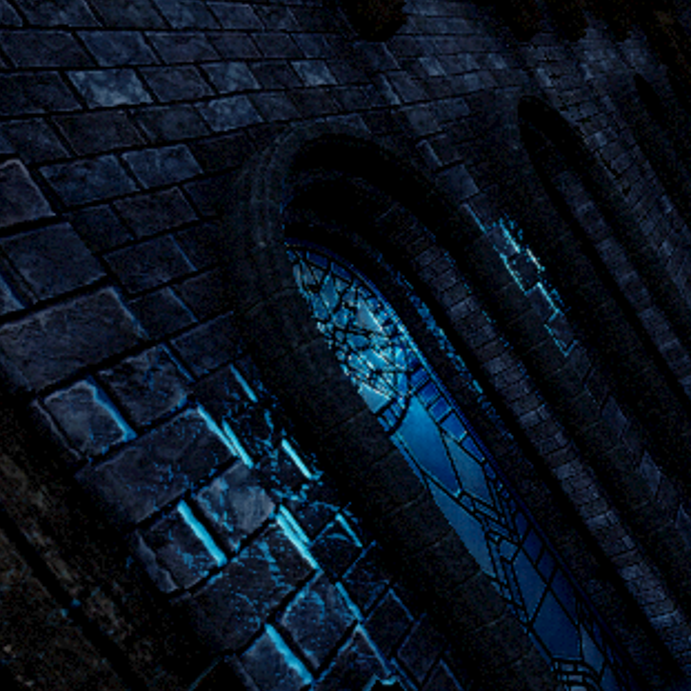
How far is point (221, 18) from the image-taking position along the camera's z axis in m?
3.82

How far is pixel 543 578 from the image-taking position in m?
4.18

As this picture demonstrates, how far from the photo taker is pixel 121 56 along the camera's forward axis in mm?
3211

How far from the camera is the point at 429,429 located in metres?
4.10

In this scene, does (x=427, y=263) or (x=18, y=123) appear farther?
(x=427, y=263)

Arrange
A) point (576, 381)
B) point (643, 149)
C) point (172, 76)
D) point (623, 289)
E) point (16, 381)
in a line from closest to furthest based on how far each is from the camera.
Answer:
point (16, 381) < point (172, 76) < point (576, 381) < point (623, 289) < point (643, 149)

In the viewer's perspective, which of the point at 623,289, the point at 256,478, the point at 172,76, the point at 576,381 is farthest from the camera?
the point at 623,289

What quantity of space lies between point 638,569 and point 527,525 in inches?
29.7

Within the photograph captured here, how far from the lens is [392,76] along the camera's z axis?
4700 millimetres

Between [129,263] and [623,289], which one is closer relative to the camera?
[129,263]

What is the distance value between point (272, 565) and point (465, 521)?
1751 millimetres

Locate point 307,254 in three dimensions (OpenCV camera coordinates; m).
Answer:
(-0.18, -0.51, 4.08)

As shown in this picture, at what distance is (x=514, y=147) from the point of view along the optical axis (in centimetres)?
519

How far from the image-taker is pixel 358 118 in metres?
4.31

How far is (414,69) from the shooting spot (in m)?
5.14

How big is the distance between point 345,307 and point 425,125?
58.8 inches

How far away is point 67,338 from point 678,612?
12.5 ft

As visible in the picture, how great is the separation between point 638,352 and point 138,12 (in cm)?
385

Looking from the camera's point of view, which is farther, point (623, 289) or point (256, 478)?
point (623, 289)

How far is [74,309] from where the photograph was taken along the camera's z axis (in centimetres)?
245

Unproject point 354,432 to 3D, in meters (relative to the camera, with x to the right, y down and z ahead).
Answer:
(0.05, 0.33, 2.78)

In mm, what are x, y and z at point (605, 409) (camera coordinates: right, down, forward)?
(1815, 451, 4691)

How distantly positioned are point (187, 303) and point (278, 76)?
1692mm
